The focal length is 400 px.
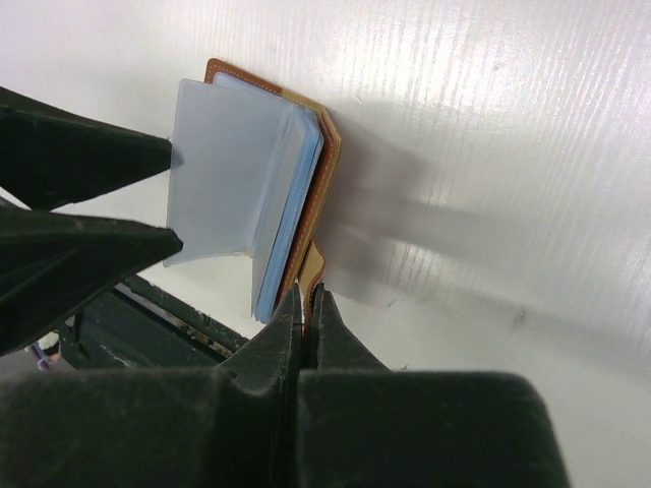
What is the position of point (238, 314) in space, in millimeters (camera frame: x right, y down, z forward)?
(-62, 47, 276)

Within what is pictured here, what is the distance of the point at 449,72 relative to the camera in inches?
6.68

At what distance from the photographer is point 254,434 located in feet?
0.165

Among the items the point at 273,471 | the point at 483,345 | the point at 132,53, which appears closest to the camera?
the point at 273,471

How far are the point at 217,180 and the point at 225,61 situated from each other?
0.080 metres

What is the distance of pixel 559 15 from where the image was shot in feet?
0.474

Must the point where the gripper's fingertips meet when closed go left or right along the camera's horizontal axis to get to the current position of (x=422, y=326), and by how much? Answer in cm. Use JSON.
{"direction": "right", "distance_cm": 5.4}

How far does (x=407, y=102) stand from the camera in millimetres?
182

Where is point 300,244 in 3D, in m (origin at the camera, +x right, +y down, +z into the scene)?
(-0.011, -0.001, 0.165)

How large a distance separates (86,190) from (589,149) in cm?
21.8

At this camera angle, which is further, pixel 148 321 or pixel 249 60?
pixel 148 321

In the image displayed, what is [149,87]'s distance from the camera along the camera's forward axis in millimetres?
281

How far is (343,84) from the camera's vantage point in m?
0.198

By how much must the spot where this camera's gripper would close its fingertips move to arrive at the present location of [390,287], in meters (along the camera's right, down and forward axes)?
(0.038, 0.001, 0.057)

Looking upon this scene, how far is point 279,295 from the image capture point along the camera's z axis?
18.1 cm

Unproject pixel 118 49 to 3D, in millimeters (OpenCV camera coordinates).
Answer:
(-155, -145, 291)

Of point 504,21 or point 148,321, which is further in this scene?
point 148,321

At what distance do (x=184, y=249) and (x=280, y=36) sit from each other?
0.420ft

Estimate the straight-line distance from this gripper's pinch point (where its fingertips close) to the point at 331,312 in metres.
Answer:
0.033

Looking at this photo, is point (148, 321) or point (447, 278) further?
point (148, 321)

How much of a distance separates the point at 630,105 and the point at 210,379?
0.549ft

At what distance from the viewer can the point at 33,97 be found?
0.378m

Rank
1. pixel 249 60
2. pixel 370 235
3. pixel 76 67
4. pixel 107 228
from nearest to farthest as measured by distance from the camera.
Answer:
pixel 107 228 < pixel 370 235 < pixel 249 60 < pixel 76 67

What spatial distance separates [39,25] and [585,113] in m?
0.426

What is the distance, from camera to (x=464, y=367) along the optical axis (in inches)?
7.59

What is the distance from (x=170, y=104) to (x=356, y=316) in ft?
0.626

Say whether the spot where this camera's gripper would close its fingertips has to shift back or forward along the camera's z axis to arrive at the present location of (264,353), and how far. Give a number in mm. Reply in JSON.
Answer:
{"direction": "back", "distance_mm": 62}
